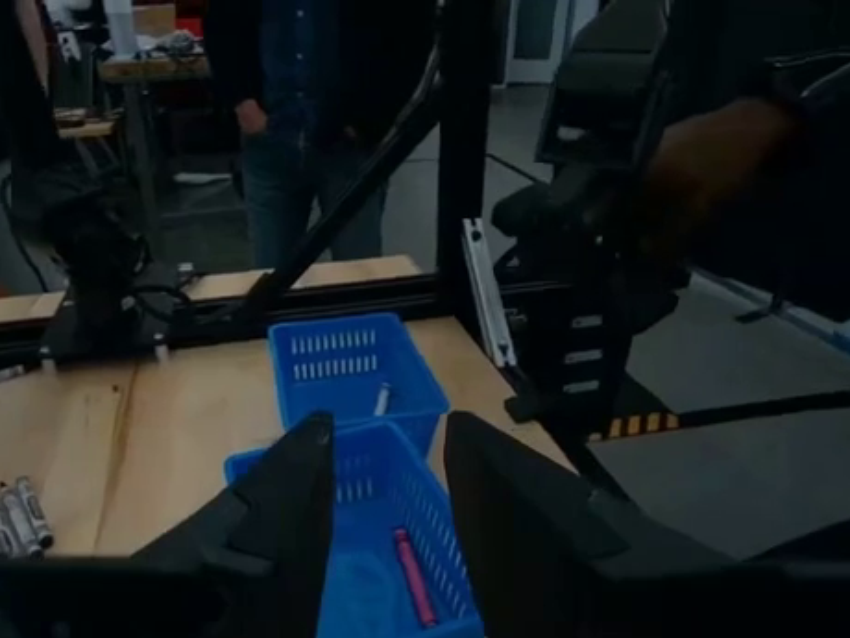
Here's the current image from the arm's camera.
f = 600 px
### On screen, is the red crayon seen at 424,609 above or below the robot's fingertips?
below

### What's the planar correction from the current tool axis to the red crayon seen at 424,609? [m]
0.035 m to the right, 0.195 m down

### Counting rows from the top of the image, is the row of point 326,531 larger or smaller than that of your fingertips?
larger

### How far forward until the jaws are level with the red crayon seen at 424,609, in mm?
159 mm

